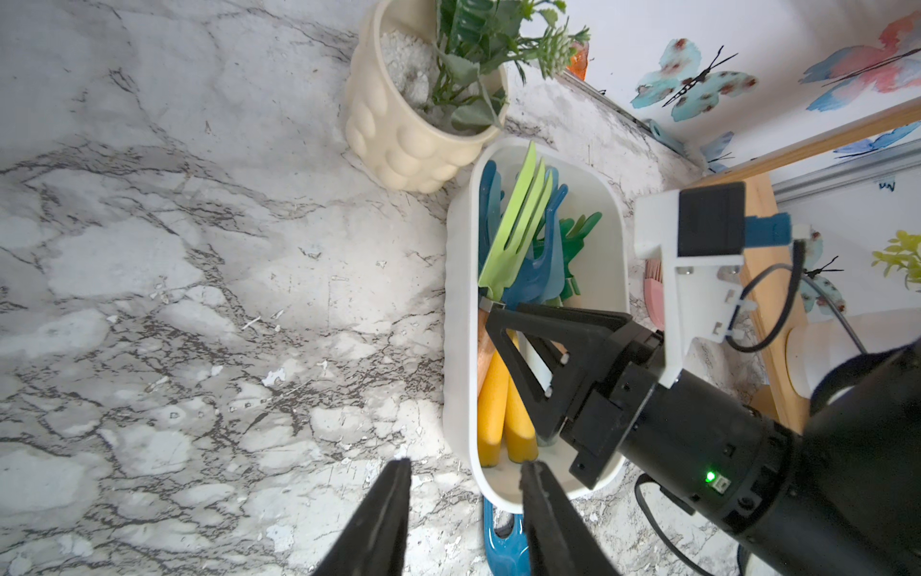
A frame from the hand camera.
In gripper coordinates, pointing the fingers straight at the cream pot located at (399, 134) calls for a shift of 3.9 centimetres to the left and 8.0 centimetres up.
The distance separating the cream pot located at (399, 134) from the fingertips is 17.2 centimetres.
